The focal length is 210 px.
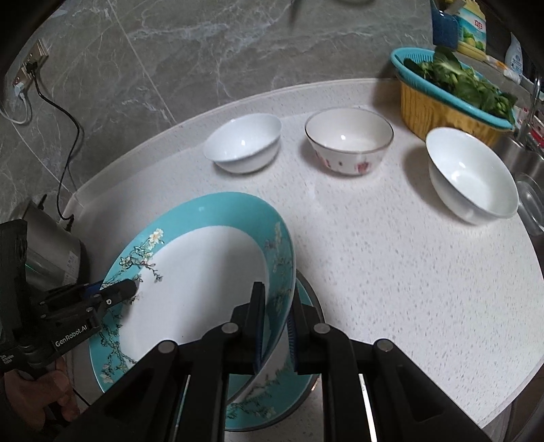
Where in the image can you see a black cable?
(78,130)

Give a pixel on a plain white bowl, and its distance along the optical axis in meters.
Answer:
[243, 143], 0.330 meters

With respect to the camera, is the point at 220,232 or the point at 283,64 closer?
the point at 220,232

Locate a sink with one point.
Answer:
[520,153]

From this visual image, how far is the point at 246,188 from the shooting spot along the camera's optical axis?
302 mm

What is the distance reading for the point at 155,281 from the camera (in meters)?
0.201

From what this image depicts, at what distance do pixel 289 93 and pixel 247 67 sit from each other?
99 mm

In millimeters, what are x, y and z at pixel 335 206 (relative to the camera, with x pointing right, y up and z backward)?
(78, 36, -251)

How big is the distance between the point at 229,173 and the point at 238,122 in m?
0.090

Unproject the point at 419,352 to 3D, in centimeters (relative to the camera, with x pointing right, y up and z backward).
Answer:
(14.4, -11.5, -14.3)

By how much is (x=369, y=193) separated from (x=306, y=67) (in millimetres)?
281

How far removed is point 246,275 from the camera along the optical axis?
0.554 ft

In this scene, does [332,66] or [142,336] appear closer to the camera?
[142,336]

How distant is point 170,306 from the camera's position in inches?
7.27

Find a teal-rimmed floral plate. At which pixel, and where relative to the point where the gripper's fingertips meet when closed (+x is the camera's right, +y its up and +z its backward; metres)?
(203, 272), offset (-0.068, 0.001, -0.064)

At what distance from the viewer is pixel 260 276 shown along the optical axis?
0.161 m

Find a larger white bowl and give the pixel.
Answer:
(472, 177)

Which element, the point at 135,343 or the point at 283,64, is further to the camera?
the point at 283,64

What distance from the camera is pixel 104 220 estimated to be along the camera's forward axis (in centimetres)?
38.0

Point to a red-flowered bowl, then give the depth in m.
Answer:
(348, 139), 0.301 m

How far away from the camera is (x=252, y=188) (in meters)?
0.299

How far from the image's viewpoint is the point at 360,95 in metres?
0.345

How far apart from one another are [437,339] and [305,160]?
29.7cm
